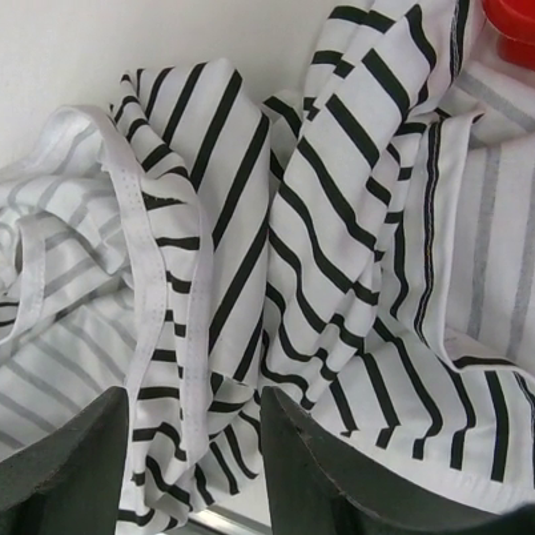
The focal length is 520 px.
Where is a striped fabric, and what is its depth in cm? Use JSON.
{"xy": [363, 245], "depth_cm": 19.9}
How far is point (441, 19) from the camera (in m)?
0.18
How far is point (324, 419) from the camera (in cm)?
25.2
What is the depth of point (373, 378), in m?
0.24
